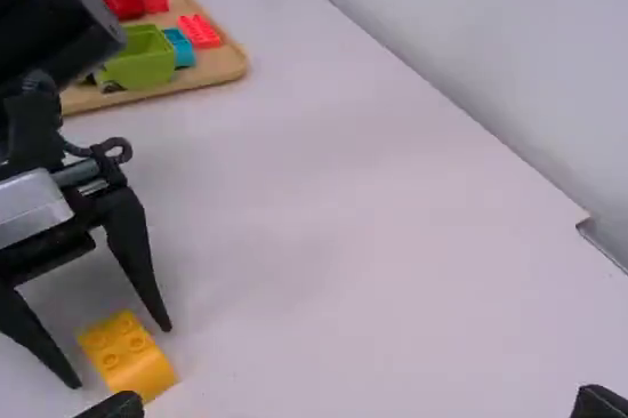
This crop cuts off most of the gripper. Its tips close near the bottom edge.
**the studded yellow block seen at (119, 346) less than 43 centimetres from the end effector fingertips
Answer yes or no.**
yes

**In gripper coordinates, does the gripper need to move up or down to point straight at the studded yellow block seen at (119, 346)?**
down

